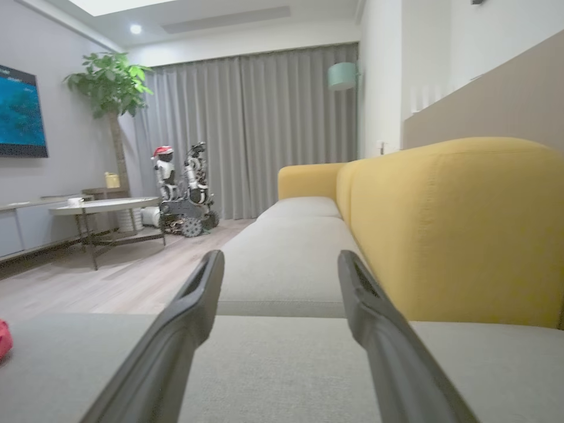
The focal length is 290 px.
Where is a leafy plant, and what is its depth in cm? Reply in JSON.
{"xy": [110, 81], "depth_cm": 295.3}
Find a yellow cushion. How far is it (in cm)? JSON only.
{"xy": [463, 204], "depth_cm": 54.1}
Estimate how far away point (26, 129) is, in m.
2.37
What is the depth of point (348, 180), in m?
1.75
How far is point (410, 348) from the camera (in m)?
0.07
